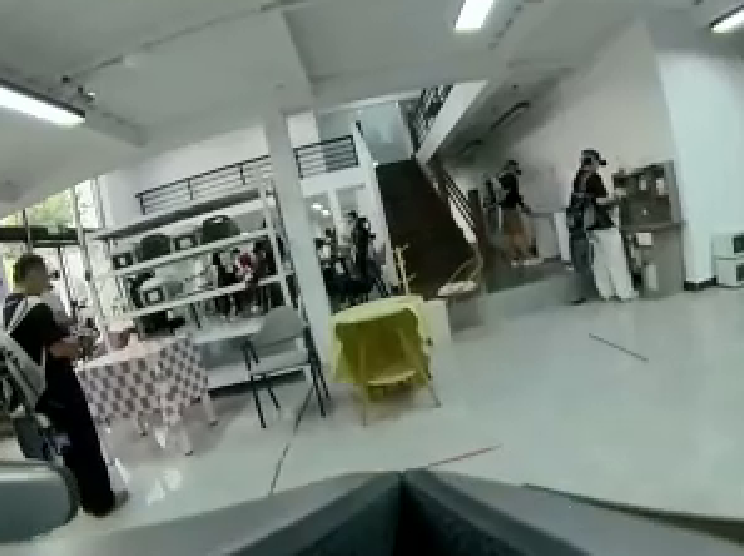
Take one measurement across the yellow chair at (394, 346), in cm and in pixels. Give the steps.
Real span ≈ 55.7 cm
Opposite edges: (339, 355), (428, 342)
Apparent span = √((428 − 339)² + (355 − 342)²) = 90 px
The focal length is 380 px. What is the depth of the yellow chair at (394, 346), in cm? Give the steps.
Distance = focal length × real span / apparent span = 380 × 55.7 / 90 = 235.2 cm
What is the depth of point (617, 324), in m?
3.023
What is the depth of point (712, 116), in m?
3.007
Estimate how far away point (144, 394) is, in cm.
223.4
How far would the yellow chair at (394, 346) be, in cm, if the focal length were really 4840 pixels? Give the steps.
Distance = focal length × real span / apparent span = 4840 × 55.7 / 90 = 2995.4 cm
